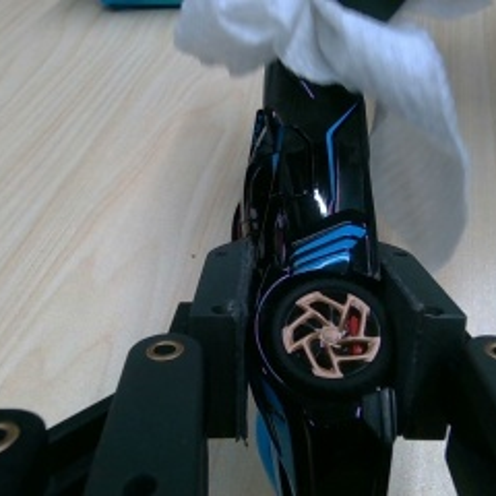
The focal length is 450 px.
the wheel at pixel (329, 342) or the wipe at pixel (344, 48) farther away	The wipe.
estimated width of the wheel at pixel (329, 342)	0.021 m.
